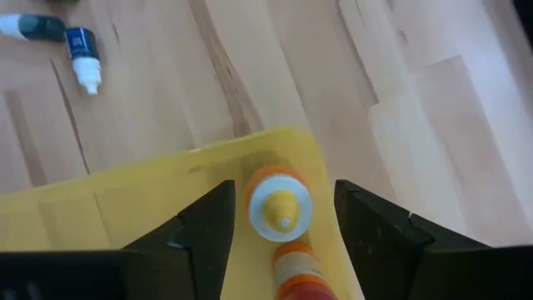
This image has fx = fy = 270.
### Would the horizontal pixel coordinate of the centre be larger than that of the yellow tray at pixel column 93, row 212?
yes

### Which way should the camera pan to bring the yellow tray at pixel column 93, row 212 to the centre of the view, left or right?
left

